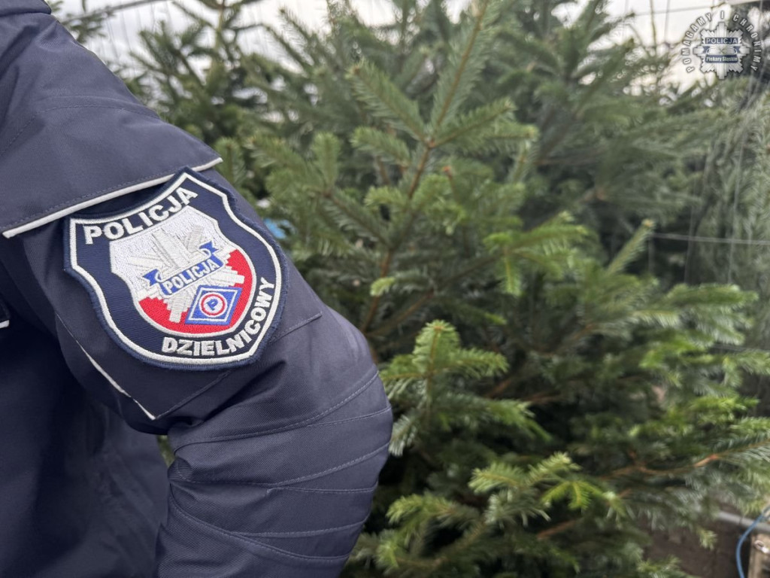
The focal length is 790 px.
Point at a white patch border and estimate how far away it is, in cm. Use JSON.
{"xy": [104, 300], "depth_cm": 38.1}
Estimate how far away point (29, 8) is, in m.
0.409
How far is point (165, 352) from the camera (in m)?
0.389
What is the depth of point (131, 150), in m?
0.403
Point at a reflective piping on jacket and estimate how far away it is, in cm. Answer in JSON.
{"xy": [116, 383], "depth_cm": 39.9}
